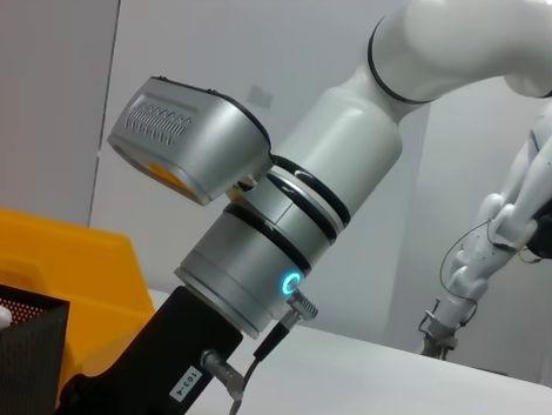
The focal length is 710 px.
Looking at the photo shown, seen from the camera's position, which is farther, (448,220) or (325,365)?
(448,220)

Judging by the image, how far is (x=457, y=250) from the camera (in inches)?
80.67

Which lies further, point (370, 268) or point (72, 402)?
point (370, 268)

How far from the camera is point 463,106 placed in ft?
8.078

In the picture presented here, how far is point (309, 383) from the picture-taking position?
685 millimetres

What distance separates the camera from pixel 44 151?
0.804 meters

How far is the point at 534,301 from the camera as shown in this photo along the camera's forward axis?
8.164 feet

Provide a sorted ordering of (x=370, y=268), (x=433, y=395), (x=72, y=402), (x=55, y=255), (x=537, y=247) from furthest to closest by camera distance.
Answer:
(x=537, y=247) → (x=370, y=268) → (x=433, y=395) → (x=55, y=255) → (x=72, y=402)

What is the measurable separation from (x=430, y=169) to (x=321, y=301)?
5.548 feet

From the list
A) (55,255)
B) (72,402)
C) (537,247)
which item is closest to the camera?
(72,402)

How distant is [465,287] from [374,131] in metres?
1.592

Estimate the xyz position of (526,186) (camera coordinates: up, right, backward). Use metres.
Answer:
(0.055, 0.654, -1.903)

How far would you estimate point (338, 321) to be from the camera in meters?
0.905

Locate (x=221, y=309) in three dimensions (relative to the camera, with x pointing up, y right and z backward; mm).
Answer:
(-55, -29, -380)

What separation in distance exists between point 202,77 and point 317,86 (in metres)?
0.144

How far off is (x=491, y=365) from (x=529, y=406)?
190.3cm

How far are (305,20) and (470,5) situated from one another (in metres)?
0.479

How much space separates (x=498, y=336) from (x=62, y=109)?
206.4 cm

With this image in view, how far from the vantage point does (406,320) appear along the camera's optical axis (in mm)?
2591

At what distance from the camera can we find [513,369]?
99.53 inches

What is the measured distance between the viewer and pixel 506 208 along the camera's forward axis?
1.893 meters

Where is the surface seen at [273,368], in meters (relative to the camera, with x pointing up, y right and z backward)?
(-0.159, -0.003, -0.707)

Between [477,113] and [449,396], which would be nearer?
[449,396]
